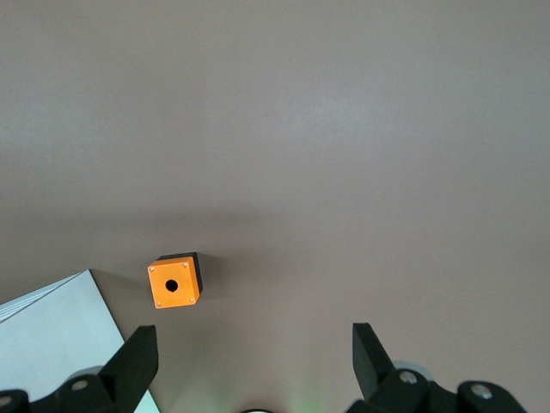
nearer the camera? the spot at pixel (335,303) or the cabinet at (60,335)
the cabinet at (60,335)

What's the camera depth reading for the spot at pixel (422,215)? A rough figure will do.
61 centimetres

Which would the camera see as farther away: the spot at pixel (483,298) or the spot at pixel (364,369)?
the spot at pixel (483,298)

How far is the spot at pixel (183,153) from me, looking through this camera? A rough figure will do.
60 centimetres

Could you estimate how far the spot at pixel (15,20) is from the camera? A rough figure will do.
57 centimetres

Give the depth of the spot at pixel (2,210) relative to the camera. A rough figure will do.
62 centimetres

